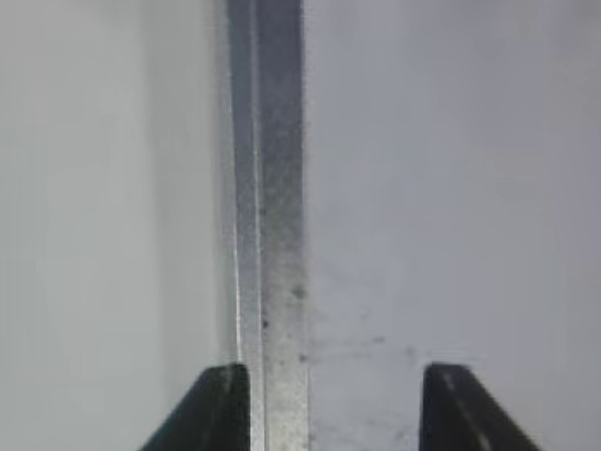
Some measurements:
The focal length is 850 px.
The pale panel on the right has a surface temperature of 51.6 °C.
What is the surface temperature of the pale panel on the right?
51.6 °C
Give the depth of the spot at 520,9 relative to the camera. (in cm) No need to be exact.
19
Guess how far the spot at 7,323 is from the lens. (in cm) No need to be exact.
19
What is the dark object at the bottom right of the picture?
It looks like one of the gripper's fingers.
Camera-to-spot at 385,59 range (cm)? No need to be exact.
19
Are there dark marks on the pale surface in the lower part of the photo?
Yes, there are some dark smudges and specks there.
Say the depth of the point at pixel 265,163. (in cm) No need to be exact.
19
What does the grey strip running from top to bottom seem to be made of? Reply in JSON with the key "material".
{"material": "metal"}
